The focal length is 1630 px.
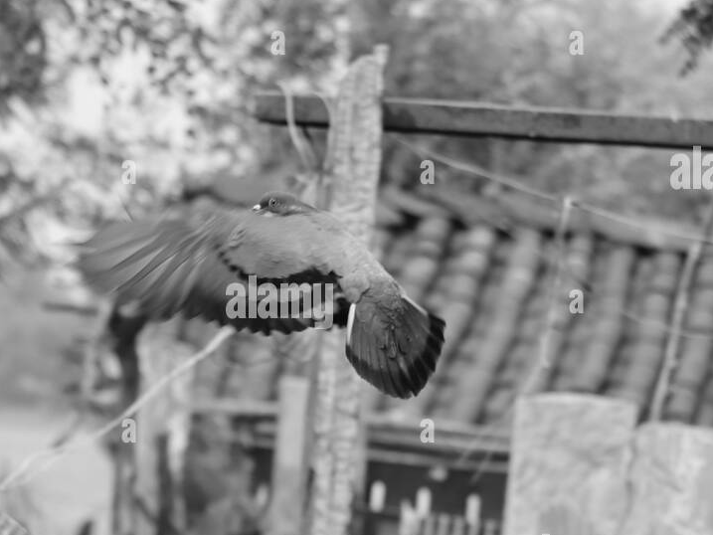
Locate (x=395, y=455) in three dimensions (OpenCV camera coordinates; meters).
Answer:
(0.20, 0.96, 8.29)

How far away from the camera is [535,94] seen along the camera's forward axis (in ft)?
48.8

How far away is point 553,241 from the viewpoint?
983 centimetres

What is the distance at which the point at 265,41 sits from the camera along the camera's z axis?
13.4m

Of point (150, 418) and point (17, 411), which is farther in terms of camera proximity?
point (17, 411)

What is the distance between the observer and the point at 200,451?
8.91m

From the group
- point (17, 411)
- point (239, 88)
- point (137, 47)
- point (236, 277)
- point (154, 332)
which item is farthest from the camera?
point (17, 411)

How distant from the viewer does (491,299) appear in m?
9.21

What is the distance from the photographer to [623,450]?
5627mm

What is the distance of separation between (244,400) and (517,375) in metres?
1.51

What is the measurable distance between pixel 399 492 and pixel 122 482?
143 centimetres

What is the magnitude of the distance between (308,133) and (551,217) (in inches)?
183

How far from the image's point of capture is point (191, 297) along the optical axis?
3.11m

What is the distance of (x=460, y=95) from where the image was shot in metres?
13.9

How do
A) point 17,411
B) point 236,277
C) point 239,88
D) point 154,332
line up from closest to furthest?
point 236,277 < point 154,332 < point 239,88 < point 17,411

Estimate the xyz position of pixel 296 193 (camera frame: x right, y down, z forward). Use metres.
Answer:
(-0.18, -0.22, 4.90)

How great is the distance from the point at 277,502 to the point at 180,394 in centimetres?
168

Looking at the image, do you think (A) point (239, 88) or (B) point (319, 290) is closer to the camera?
(B) point (319, 290)

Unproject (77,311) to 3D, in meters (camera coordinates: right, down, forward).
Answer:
(-1.56, 0.25, 9.04)

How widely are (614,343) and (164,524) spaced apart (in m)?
2.61

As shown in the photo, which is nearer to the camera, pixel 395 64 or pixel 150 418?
pixel 150 418

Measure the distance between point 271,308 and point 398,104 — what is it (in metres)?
1.74

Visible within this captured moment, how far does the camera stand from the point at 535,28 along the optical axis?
16364mm
